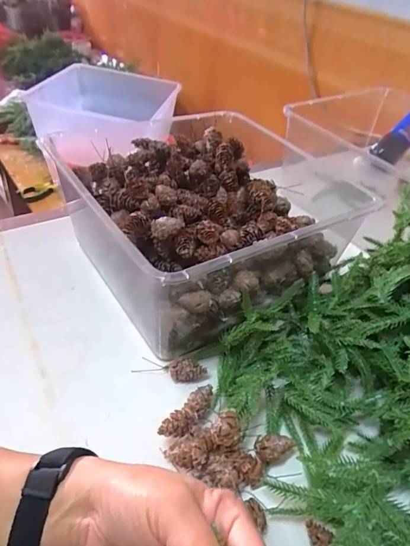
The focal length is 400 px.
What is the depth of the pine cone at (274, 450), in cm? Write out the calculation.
Edge pixels: (254, 447), (294, 447)
True size ≈ 3.6 cm
Apparent size = 294 - 254 = 40 px
Depth = focal length · true size / apparent size = 400 · 3.6 / 40 = 36.0 cm
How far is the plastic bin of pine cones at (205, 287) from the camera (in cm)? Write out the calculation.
Edge pixels: (142, 337), (373, 196)
True size ≈ 33.7 cm
Apparent size = √((373 - 142)² + (337 - 196)²) = 271 px
Depth = focal length · true size / apparent size = 400 · 33.7 / 271 = 49.7 cm
